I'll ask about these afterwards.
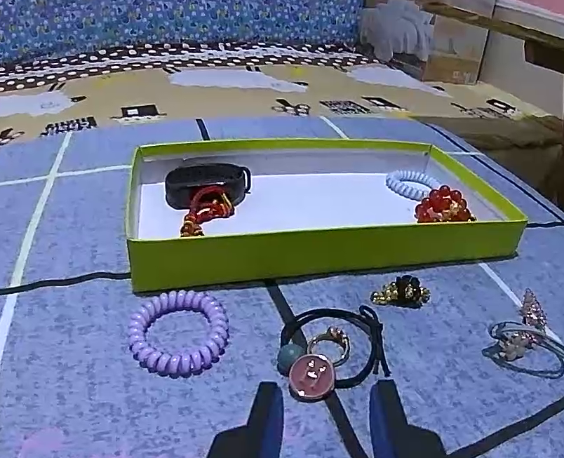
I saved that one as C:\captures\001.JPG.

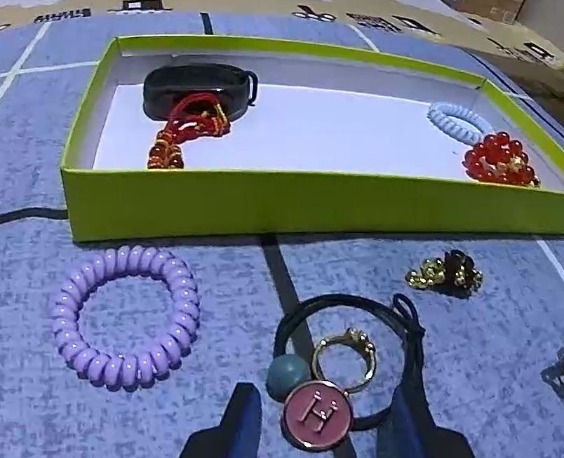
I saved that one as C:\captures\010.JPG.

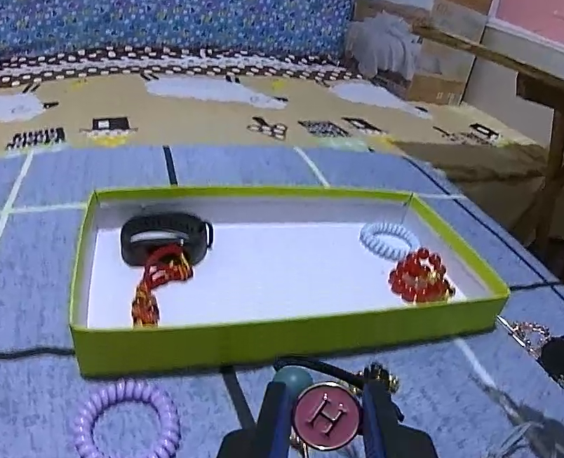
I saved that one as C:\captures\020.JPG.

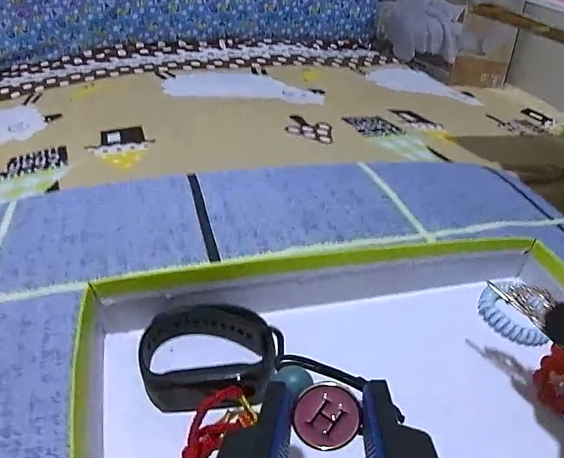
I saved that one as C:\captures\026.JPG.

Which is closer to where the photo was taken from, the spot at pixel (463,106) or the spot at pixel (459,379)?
spot at pixel (459,379)
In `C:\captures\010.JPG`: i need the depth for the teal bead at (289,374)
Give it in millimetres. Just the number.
124
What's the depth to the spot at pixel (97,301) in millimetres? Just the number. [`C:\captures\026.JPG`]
196
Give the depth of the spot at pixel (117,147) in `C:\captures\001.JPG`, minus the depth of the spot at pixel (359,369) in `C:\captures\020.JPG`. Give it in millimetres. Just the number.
188
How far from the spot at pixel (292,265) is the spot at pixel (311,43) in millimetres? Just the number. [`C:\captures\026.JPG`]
1313
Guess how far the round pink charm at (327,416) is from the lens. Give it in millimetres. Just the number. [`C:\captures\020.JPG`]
112
